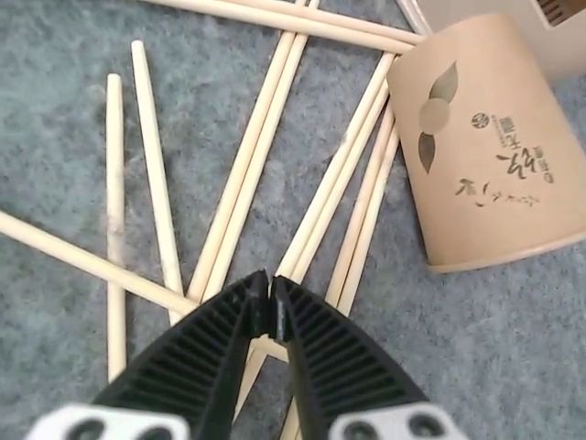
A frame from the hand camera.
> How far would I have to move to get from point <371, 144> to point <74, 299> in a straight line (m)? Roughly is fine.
0.14 metres
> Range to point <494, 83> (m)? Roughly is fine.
0.15 metres
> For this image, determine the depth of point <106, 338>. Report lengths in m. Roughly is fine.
0.14 metres
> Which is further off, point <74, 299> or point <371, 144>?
point <371, 144>
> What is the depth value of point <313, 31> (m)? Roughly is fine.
0.18 metres
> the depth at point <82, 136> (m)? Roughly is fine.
0.14 metres
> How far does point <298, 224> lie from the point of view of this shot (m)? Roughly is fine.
0.17 metres
